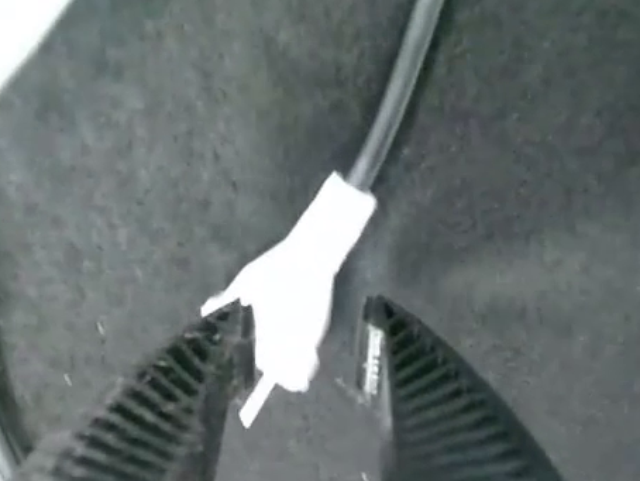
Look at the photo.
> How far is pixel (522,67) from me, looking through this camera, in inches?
4.3 in
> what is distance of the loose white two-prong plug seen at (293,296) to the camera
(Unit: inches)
5.0 in
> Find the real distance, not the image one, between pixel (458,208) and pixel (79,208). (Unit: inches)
2.9 in
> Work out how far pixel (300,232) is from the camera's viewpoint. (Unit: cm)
12.4 cm
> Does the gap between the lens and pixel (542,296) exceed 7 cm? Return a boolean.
true
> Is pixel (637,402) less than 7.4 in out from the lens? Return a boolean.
true
